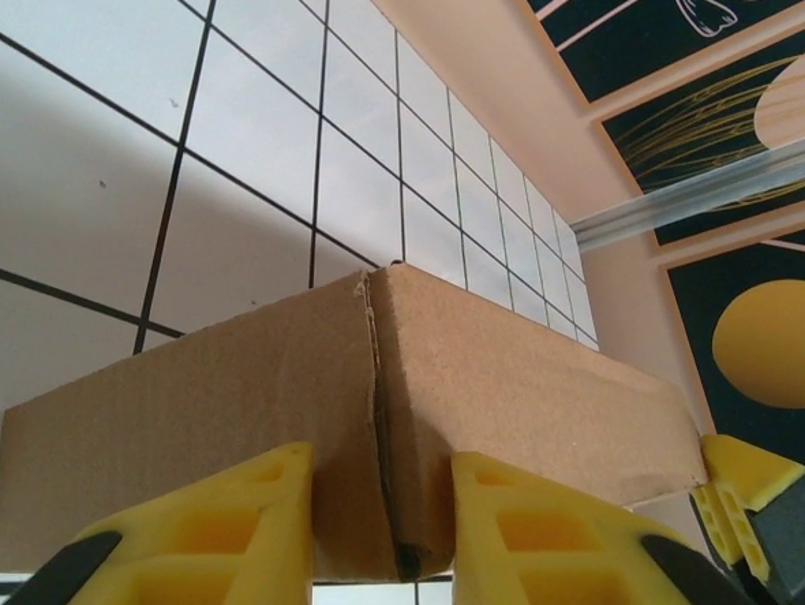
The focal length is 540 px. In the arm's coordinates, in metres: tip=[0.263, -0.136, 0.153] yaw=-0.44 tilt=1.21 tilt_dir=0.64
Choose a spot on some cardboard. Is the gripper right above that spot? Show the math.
Cardboard: pixel (393, 369)
Spot straight below the gripper: (373, 477)
Error right in the picture ≈ -0.002 m
Error up in the picture ≈ 0.018 m
Picture right, in the arm's axes = (cos(yaw), sin(yaw)) = (cos(-0.44), sin(-0.44)) = (0.905, -0.426)
Picture up, in the arm's axes = (-sin(yaw), cos(yaw)) = (0.426, 0.905)
Move = error right * picture right + error up * picture up = -0.002 * (0.905, -0.426) + 0.018 * (0.426, 0.905) = (0.006, 0.017) m
Target = tip + move = (0.263, -0.136) + (0.006, 0.017) = (0.269, -0.119) m
Length of the move = sqrt(0.006^2 + 0.017^2) = 0.018 m
Lined up (within 0.02 m)? 0.018 < 0.02, so yes
